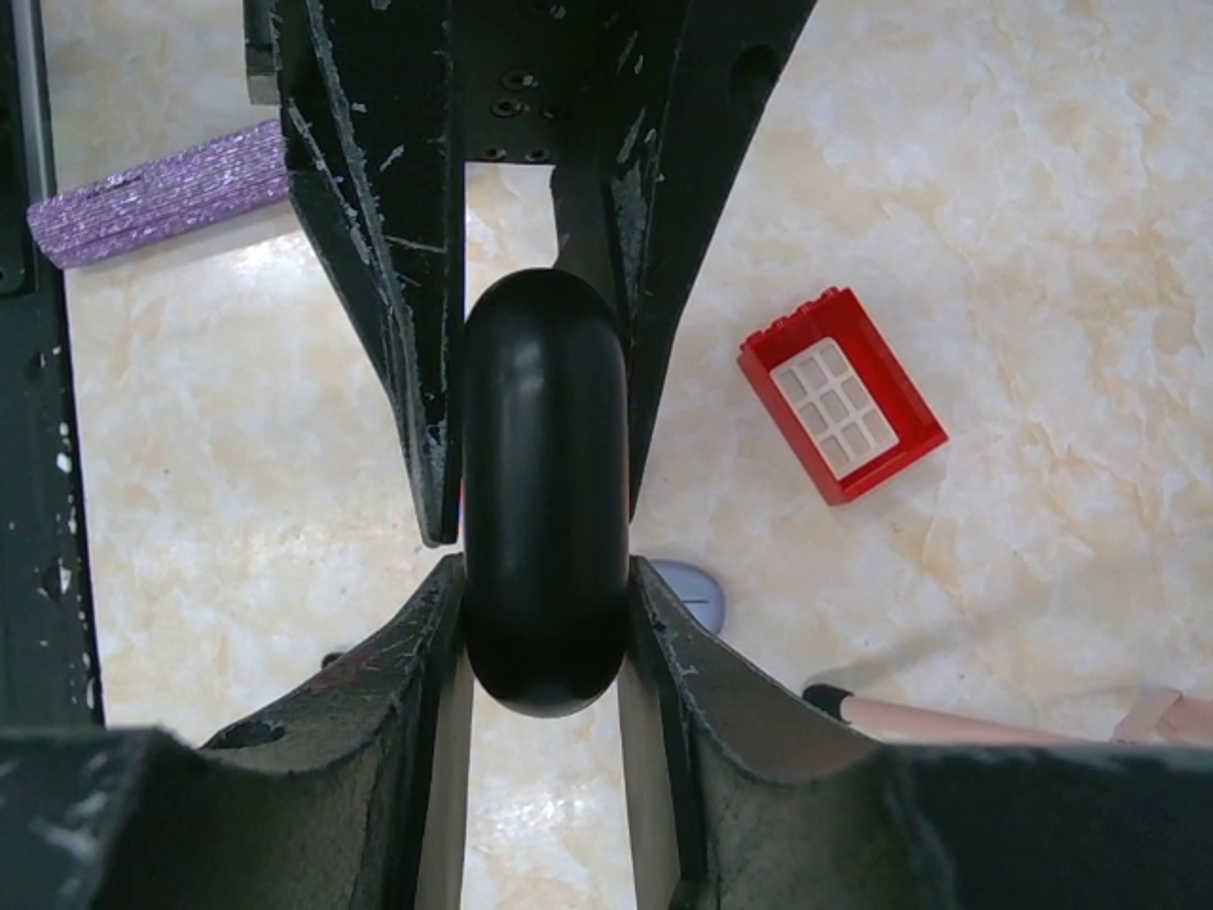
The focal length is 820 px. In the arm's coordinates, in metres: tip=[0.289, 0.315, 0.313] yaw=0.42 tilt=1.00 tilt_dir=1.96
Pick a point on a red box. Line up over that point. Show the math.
Red box: at (832, 387)
Going straight down, the gripper lands at: (553, 573)
Gap right in the picture ≈ 0.166 m
Gap up in the picture ≈ 0.103 m
Picture right, in the arm's axes = (cos(yaw), sin(yaw)) = (cos(0.42), sin(0.42)) = (0.913, 0.408)
Picture up, in the arm's axes = (-sin(yaw), cos(yaw)) = (-0.408, 0.913)
Move = gap right × picture right + gap up × picture up = 0.166 × (0.913, 0.408) + 0.103 × (-0.408, 0.913) = (0.110, 0.162) m
Goal = tip + move = (0.289, 0.315) + (0.110, 0.162) = (0.399, 0.477) m
Length of the move = √(0.110² + 0.162²) = 0.196 m
Lined up to begin with (within 0.02 m)? 0.196 ≥ 0.02, so no
